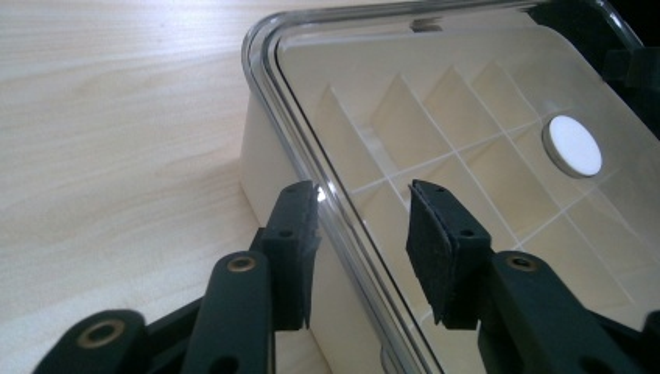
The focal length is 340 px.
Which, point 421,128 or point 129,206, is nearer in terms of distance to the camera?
point 129,206

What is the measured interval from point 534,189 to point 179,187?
0.730 ft

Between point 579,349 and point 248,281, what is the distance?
0.178 feet

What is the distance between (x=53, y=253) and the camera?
0.484ft

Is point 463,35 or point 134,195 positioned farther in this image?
point 463,35

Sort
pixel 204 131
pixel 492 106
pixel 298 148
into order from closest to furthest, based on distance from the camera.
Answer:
1. pixel 298 148
2. pixel 204 131
3. pixel 492 106

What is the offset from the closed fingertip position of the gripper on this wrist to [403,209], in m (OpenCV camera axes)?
(0.027, 0.004, 0.055)

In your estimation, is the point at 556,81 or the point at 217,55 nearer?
the point at 217,55

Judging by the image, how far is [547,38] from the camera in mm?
297

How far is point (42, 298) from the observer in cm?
13.9

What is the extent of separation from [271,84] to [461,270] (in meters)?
0.09

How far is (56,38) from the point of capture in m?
0.20

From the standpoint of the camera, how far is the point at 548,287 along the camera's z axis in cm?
6.1

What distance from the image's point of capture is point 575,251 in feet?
0.69

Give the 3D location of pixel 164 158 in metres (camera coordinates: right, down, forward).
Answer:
(-0.092, -0.016, 0.186)

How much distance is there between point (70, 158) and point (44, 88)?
1.83 inches

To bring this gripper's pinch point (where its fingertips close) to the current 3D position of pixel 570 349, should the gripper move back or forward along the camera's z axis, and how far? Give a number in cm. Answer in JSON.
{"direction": "back", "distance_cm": 6.6}

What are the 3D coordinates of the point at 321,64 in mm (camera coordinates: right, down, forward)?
(-5, -63, 172)

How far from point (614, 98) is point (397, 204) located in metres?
0.27

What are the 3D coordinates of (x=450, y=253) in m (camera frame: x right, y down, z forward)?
(0.027, 0.015, 0.075)

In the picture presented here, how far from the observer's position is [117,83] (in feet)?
0.65

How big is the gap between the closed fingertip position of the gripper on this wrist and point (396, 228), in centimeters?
6.9

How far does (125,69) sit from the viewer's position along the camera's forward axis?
0.20 m

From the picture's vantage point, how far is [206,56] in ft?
0.76

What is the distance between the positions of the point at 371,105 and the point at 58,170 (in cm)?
18.1

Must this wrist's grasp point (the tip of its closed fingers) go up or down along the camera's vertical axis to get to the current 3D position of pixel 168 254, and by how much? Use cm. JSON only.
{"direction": "down", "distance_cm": 2.5}

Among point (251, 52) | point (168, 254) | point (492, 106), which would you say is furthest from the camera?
point (492, 106)
